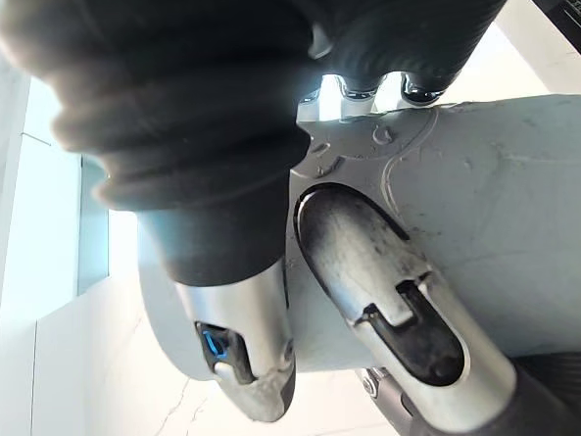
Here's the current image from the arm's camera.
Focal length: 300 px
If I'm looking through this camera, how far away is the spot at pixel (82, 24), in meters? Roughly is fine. 0.04 m.
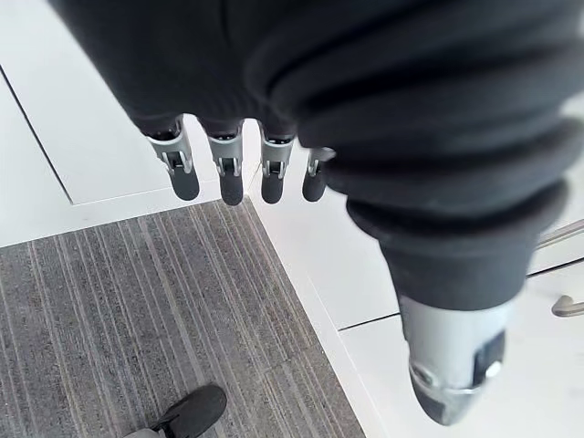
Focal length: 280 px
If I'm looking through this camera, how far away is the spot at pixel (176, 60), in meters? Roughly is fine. 0.07 m.
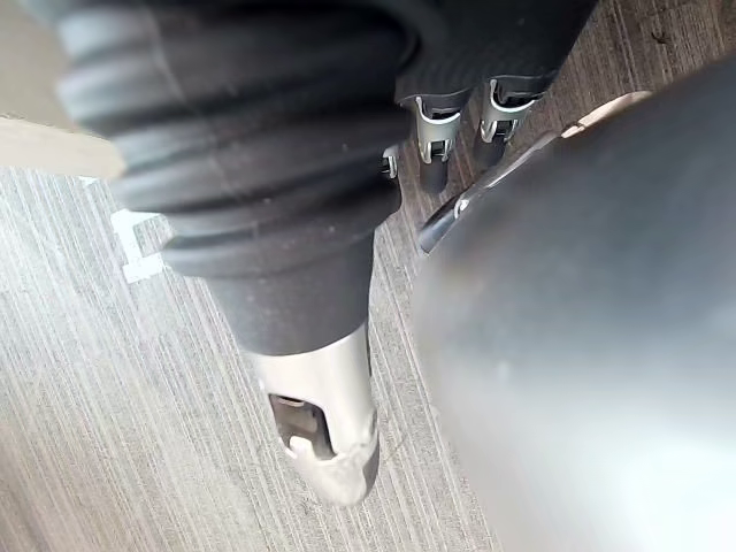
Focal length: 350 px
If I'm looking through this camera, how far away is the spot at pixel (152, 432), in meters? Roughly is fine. 0.80 m.
